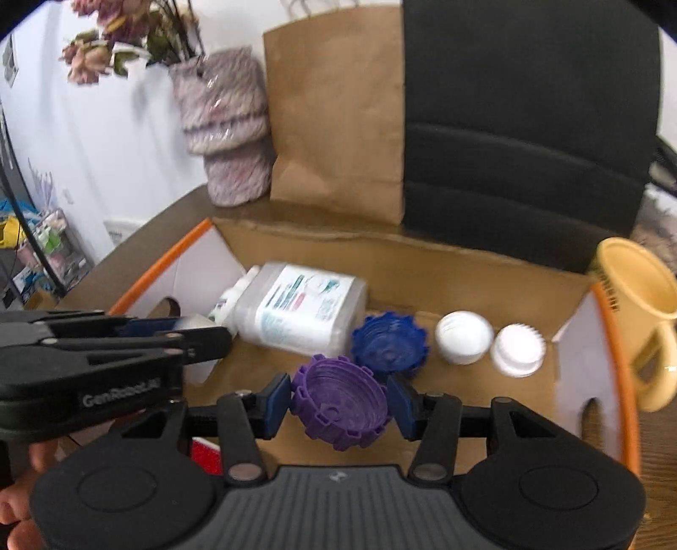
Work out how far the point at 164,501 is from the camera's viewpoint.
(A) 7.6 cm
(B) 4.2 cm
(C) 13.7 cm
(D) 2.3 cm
(B) 4.2 cm
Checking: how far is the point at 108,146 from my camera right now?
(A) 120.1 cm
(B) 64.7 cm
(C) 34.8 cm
(B) 64.7 cm
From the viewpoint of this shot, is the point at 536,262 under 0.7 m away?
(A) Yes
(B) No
(A) Yes
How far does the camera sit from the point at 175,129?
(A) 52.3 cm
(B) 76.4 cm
(A) 52.3 cm
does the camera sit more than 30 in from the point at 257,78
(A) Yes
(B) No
(B) No
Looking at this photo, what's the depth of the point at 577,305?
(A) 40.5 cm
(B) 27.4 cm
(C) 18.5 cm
(C) 18.5 cm
